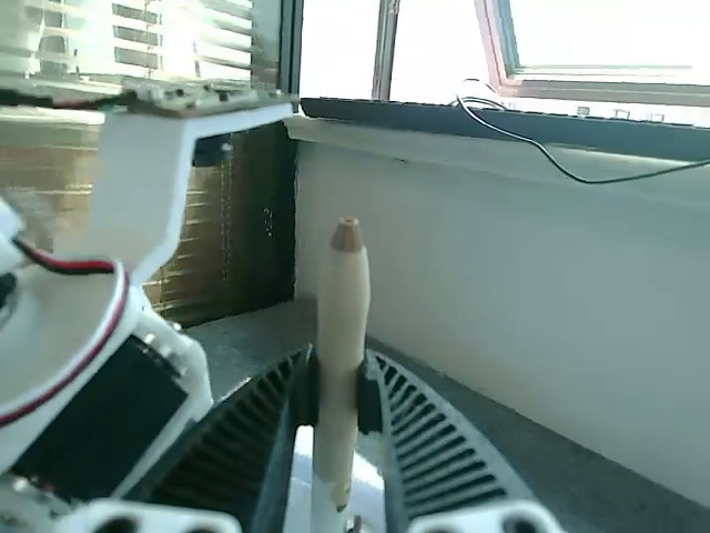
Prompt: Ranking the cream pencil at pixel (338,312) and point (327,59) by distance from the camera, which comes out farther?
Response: My answer is point (327,59).

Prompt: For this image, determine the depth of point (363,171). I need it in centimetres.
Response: I'd estimate 66.2 centimetres.

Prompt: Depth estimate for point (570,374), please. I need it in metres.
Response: 0.481 metres or so.

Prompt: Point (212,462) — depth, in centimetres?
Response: 8.7 centimetres or so.

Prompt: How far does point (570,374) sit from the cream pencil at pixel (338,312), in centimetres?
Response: About 42.7 centimetres.

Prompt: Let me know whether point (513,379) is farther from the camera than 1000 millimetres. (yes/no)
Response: no

